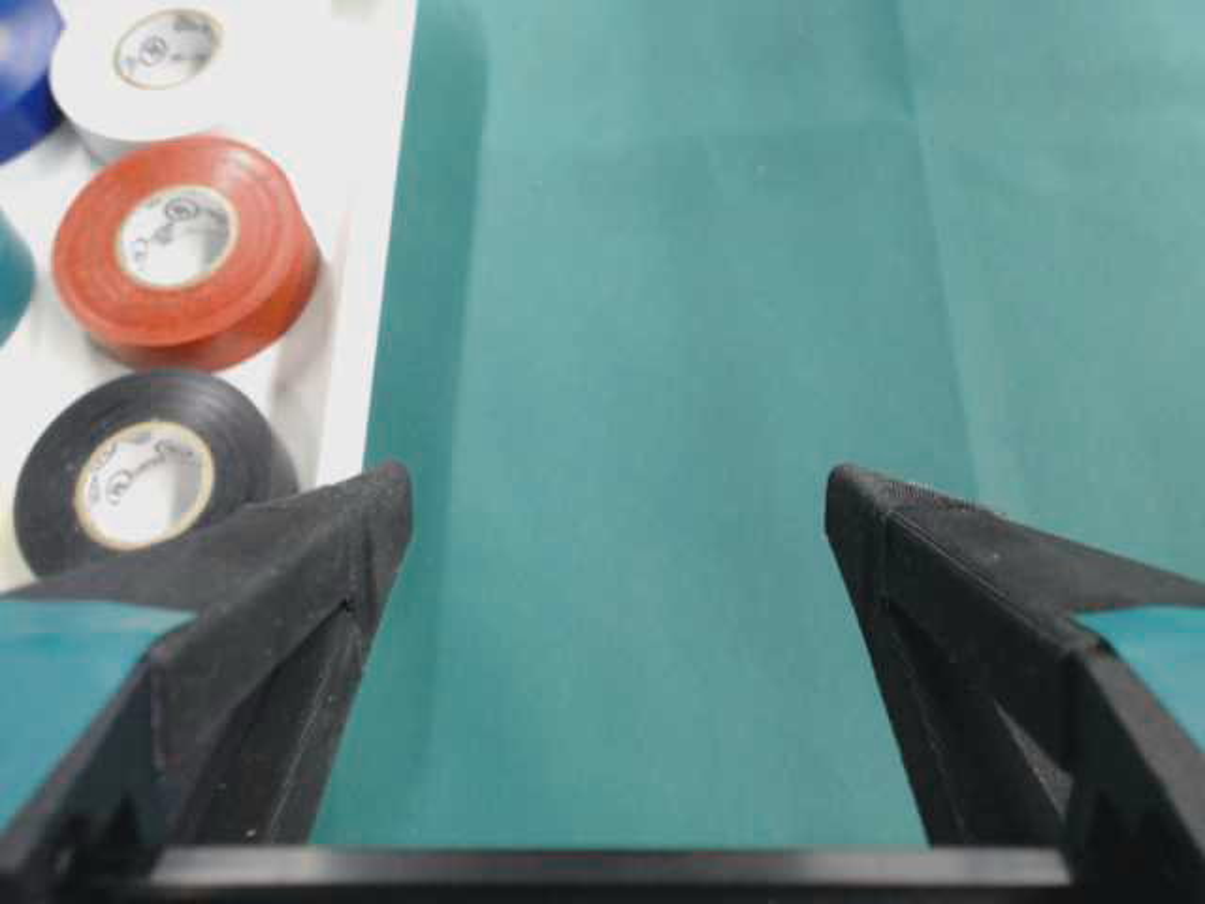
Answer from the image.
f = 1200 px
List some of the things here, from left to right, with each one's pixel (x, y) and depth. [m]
white tape roll: [128, 74], 0.388 m
black tape roll: [145, 458], 0.336 m
red tape roll: [200, 251], 0.374 m
white tray: [334, 91], 0.399 m

